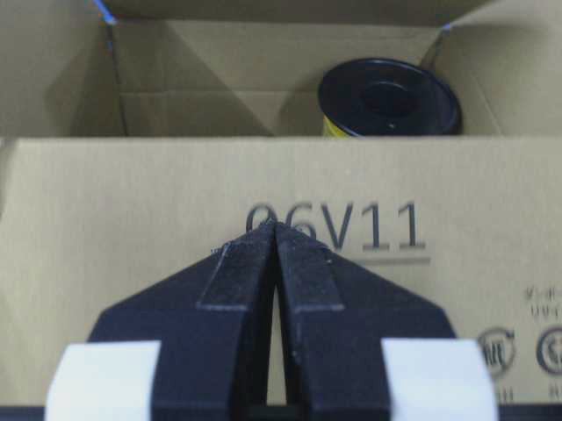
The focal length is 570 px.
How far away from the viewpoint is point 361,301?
99mm

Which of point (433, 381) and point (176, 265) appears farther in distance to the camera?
point (176, 265)

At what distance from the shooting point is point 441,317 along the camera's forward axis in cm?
9.1

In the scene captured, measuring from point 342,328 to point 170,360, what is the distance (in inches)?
1.05

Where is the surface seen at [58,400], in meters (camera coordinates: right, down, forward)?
(-0.029, 0.024, 0.077)

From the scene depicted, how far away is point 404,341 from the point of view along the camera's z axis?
0.274 ft

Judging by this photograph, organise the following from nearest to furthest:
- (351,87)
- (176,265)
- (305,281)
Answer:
(305,281)
(176,265)
(351,87)

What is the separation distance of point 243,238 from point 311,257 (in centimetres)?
2.7

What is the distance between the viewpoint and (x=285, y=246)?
0.443ft

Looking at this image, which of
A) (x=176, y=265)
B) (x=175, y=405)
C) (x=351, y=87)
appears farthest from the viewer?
(x=351, y=87)

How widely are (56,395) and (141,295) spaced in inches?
1.18

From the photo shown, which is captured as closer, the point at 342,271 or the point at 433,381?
the point at 433,381

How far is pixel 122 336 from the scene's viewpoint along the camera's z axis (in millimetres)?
87

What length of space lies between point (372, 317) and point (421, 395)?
0.65 inches

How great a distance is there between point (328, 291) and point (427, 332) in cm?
2.4

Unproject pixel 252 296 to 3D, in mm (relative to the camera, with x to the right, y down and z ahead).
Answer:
(-4, 13, 99)

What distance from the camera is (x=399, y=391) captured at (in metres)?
0.08

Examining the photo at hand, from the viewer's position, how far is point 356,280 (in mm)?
110

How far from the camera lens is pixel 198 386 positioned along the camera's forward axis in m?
0.08

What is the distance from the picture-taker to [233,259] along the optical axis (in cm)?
12.5

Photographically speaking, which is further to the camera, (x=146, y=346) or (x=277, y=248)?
(x=277, y=248)

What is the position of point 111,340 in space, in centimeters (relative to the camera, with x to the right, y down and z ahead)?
(-2.5, 1.8, 8.6)

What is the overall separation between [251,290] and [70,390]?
0.04 meters
